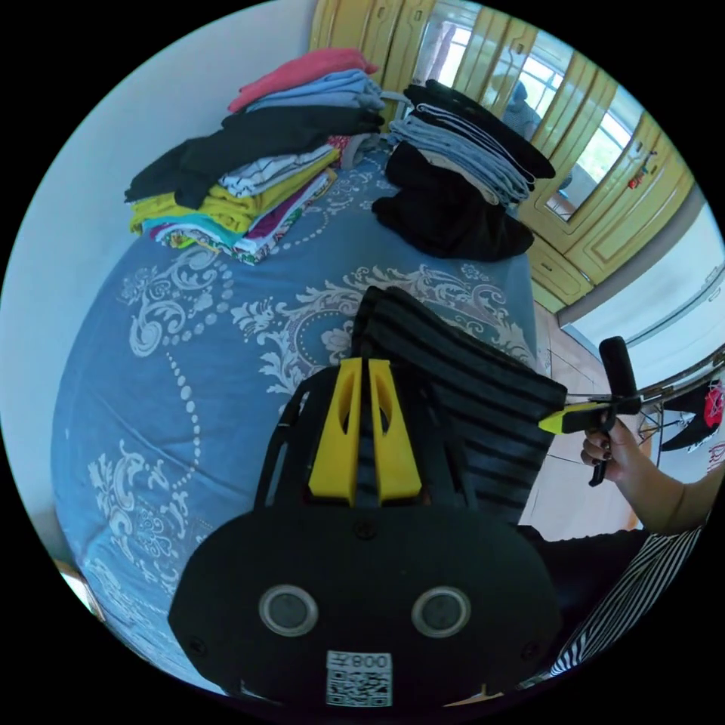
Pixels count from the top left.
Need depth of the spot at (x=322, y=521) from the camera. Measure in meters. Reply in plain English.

Its depth is about 0.049 m.

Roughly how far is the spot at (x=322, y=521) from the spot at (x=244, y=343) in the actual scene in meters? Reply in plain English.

Just about 0.310 m.

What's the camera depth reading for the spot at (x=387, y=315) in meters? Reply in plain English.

0.270 m, roughly.

